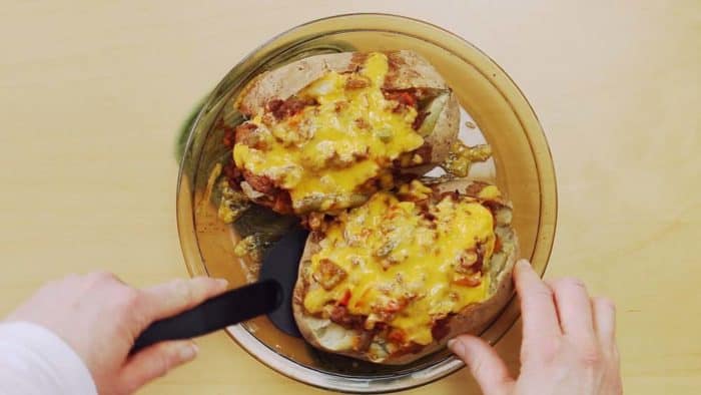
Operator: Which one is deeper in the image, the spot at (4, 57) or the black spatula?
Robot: spot at (4, 57)
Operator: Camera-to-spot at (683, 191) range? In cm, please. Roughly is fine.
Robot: 75
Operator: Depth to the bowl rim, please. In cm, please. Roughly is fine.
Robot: 70
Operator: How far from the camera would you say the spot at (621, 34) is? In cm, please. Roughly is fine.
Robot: 76
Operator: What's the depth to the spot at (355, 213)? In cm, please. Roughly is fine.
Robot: 68
